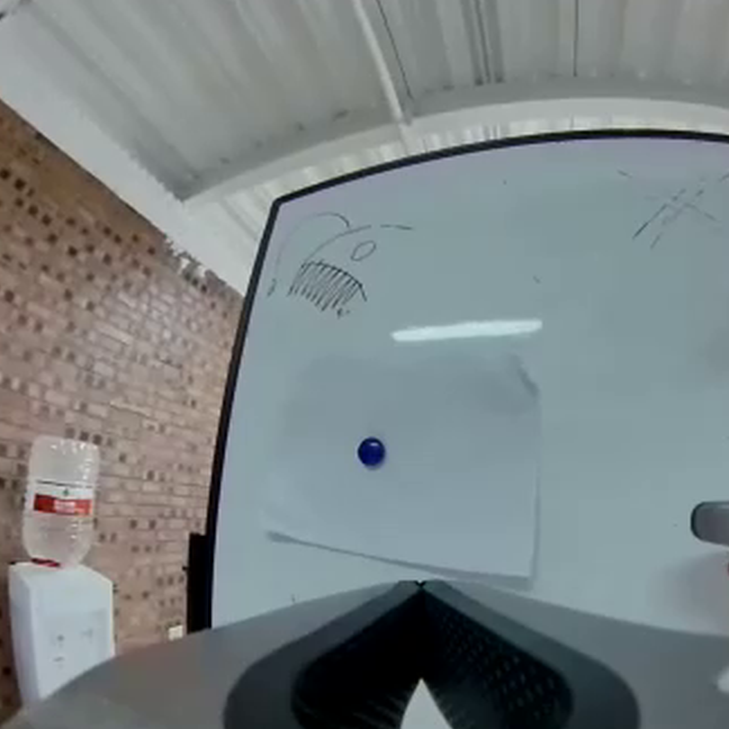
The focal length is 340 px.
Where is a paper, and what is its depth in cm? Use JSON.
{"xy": [451, 498], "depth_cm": 31.1}
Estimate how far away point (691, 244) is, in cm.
28.0
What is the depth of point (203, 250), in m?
1.645
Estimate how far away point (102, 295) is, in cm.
113.2
